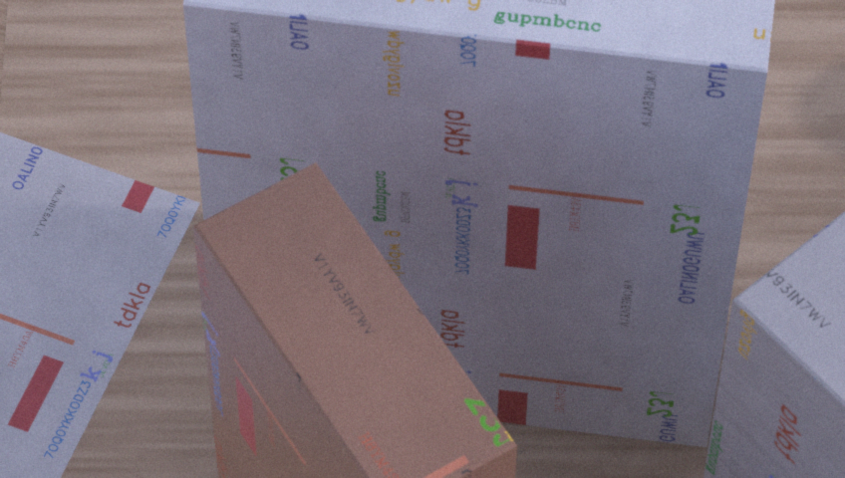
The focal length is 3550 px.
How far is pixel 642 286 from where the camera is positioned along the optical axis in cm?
101.2

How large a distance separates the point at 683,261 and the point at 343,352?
0.484 ft

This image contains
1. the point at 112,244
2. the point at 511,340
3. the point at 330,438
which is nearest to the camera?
the point at 330,438

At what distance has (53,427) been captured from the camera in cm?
109.5

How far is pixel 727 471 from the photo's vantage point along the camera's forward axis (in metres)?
0.94

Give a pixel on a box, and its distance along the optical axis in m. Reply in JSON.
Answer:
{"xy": [515, 177], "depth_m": 0.971}

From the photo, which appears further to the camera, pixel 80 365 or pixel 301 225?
pixel 80 365

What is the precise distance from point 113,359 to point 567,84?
238 millimetres

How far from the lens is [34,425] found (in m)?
1.09

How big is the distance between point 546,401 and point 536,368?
0.02 metres

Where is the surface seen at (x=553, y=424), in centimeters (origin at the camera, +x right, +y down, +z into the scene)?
(4.0, 5.7, 109.3)

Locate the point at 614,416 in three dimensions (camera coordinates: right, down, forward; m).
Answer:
(0.059, 0.054, 1.083)

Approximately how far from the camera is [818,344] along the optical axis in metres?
0.87

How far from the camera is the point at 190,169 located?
1.14 m

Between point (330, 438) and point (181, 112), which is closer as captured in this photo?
point (330, 438)

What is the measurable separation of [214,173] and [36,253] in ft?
0.50

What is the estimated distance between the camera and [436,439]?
873mm

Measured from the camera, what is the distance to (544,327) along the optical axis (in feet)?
3.41
